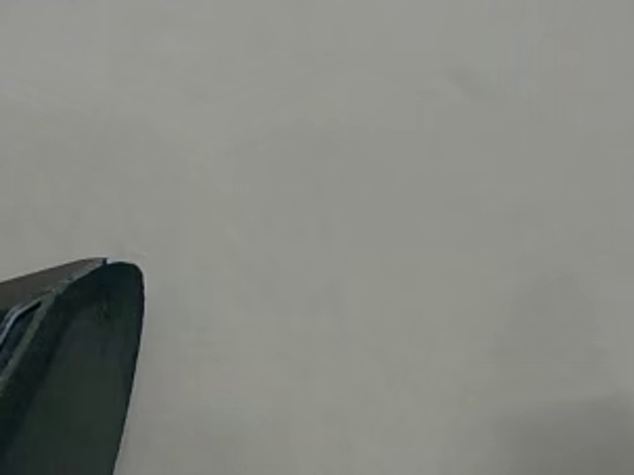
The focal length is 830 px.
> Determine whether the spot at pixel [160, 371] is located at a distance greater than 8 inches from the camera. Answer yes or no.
no
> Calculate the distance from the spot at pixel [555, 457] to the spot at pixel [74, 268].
2.5 inches
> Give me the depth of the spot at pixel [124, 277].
3.6 inches
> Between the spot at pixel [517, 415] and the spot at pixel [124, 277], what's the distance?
2.1 inches
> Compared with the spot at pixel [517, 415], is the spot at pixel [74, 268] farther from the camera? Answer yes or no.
no
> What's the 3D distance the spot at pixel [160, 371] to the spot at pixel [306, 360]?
0.7 inches
